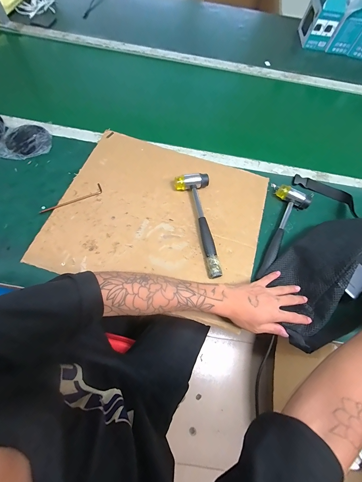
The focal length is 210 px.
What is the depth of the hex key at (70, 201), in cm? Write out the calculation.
Edges: (39, 213), (100, 184)
True span ≈ 15.3 cm
Span in pixels = √((100 - 39)² + (213 - 184)²) = 68 px
Depth = focal length · true span / span in pixels = 210 · 15.3 / 68 = 47.2 cm
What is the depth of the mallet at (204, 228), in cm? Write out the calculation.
Edges: (195, 173), (210, 278)
True span ≈ 23.4 cm
Span in pixels = √((210 - 195)² + (278 - 173)²) = 106 px
Depth = focal length · true span / span in pixels = 210 · 23.4 / 106 = 46.4 cm
